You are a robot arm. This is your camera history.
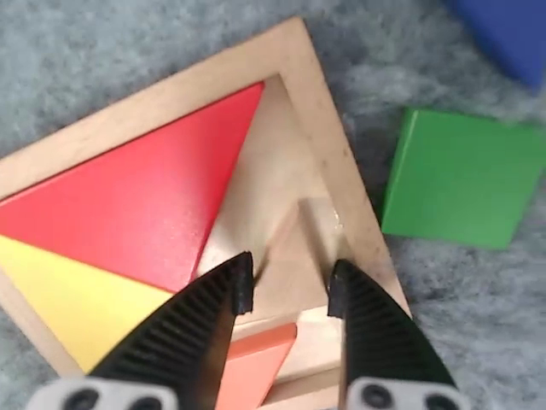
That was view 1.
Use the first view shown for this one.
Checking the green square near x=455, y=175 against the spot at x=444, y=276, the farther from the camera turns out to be the spot at x=444, y=276.
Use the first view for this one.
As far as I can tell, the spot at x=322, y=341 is thirteen centimetres from the camera.
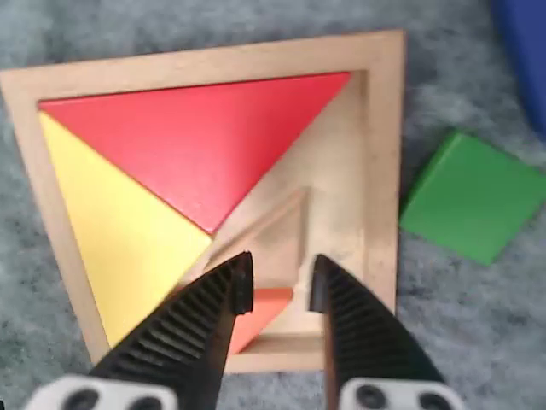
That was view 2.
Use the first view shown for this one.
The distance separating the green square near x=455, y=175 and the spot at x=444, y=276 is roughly four centimetres.
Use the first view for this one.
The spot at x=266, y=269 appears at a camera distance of twelve centimetres.
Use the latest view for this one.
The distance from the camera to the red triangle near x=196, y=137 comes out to twelve centimetres.
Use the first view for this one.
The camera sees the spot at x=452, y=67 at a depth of nine centimetres.
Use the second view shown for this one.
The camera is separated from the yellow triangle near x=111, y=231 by fourteen centimetres.
